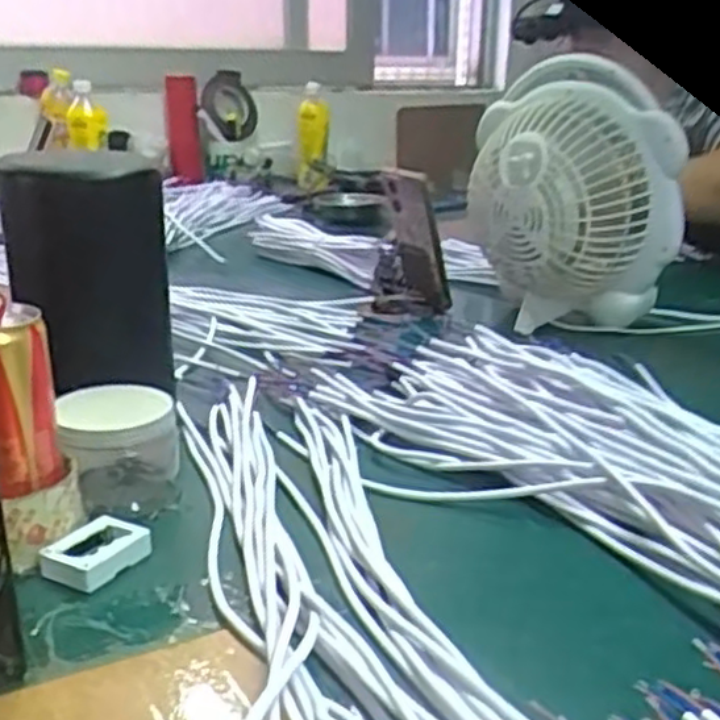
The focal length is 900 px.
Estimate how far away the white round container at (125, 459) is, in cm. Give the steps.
Edges: (119, 385), (120, 518)
Actual span ~ 9.3 cm
Span in pixels = sqrt((120 - 119)**2 + (518 - 385)**2) = 133 px
Distance from the camera = focal length * actual span / span in pixels = 900 * 9.3 / 133 = 62.9 cm
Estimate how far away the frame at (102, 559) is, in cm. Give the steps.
Edges: (51, 581), (145, 527)
Actual span ~ 6.6 cm
Span in pixels = sqrt((145 - 51)**2 + (581 - 527)**2) = 108 px
Distance from the camera = focal length * actual span / span in pixels = 900 * 6.6 / 108 = 55.0 cm
